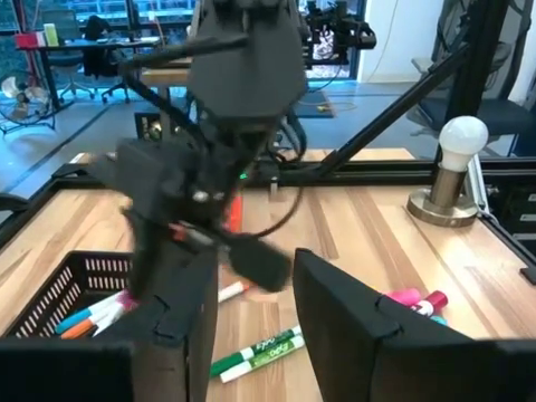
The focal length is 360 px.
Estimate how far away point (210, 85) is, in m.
0.187
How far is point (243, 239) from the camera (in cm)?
24.2
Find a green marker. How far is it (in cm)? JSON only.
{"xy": [228, 362], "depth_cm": 34.1}
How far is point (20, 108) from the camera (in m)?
3.934
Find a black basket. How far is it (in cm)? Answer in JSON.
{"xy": [86, 279], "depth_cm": 43.8}
